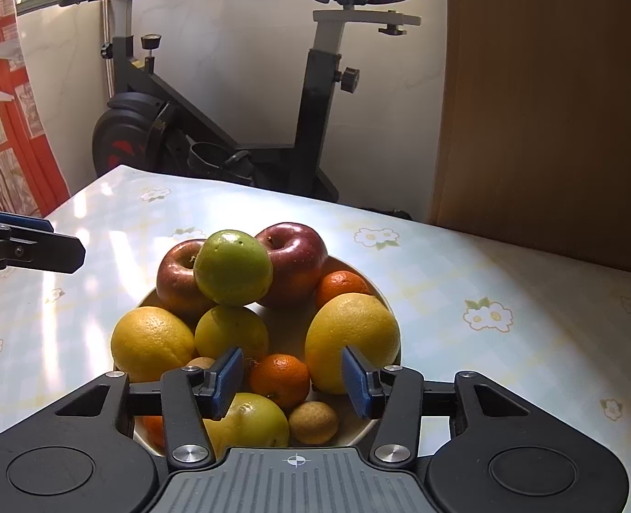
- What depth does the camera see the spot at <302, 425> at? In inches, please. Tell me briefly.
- The estimated depth of the spot at <302, 425> from the camera is 7 in.
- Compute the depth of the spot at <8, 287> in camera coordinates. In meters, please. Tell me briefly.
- The z-distance from the camera to the spot at <8, 287> is 0.30 m.
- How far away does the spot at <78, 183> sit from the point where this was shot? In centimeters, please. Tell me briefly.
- The distance from the camera to the spot at <78, 183> is 104 cm.
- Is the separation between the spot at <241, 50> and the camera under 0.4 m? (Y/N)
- N
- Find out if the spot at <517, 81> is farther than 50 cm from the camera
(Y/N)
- N
